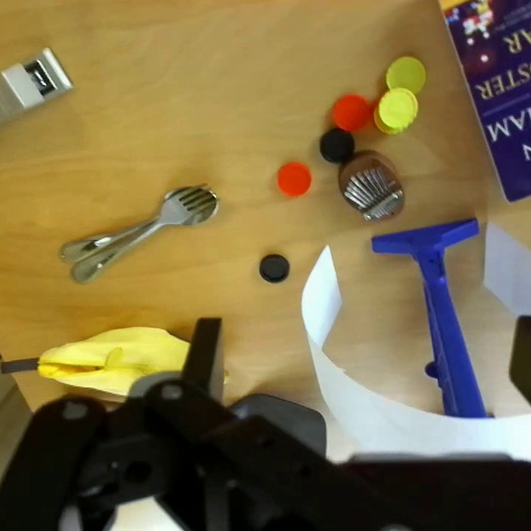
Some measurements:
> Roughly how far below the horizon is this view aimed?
59 degrees
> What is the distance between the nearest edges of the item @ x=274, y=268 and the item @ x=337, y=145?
0.115 m
